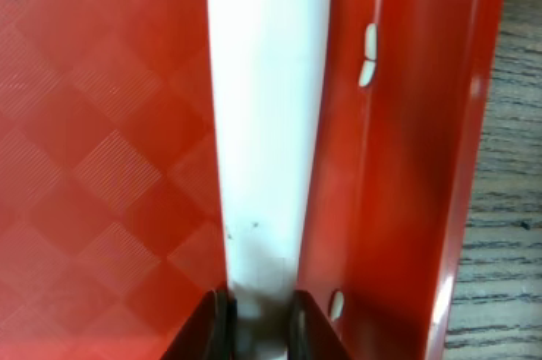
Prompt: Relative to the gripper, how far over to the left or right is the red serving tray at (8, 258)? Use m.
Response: 0.05 left

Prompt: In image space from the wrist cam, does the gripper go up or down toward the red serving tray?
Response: up

